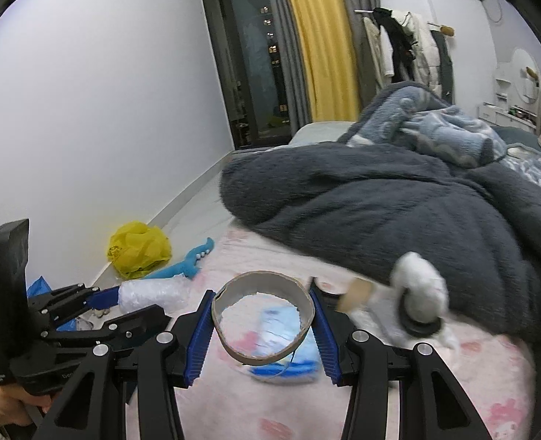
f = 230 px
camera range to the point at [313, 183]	0.30 metres.
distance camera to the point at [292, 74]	1.61 metres.
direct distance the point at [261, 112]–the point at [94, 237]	2.01 metres.
